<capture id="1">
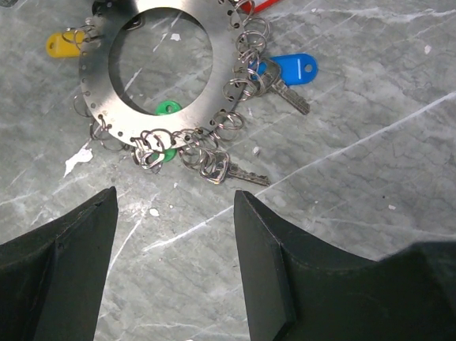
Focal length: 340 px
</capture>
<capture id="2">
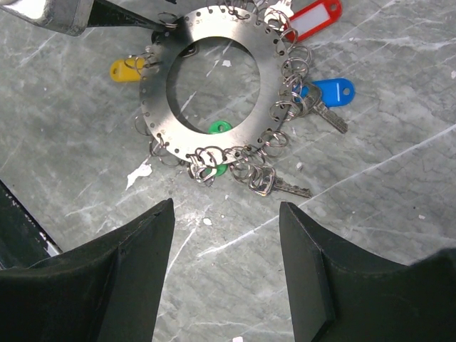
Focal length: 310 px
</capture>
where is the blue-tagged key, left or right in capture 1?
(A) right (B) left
A
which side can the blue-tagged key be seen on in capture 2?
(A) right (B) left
A
